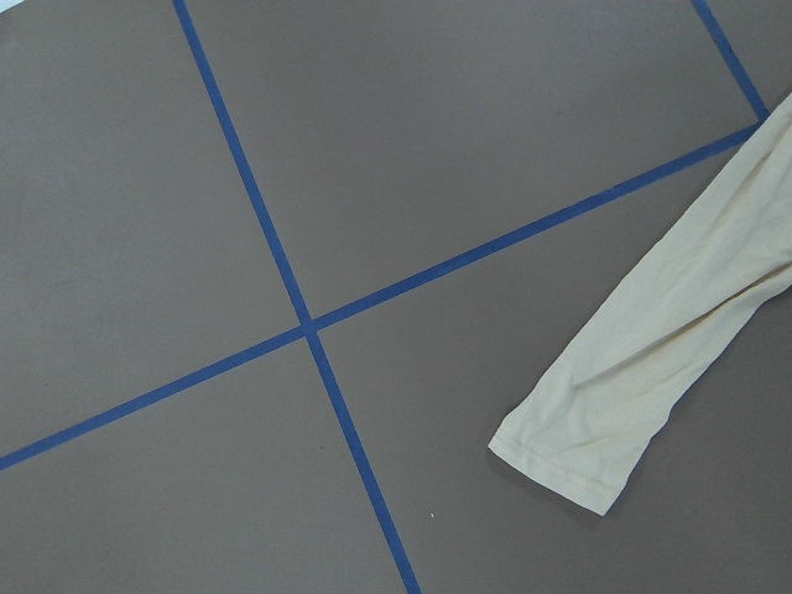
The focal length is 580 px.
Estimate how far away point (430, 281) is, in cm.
46.3
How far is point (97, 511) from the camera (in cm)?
46.7
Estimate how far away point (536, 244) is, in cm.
45.8
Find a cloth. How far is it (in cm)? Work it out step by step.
Location: (582, 430)
Opposite edges: (635, 267), (728, 343)
Size in pixels = √((728 − 635)² + (343 − 267)²) = 120 px
Actual size ≈ 8.8 cm
Distance = focal length × actual size ÷ size in pixels = 580 × 8.8 ÷ 120 = 42.5 cm
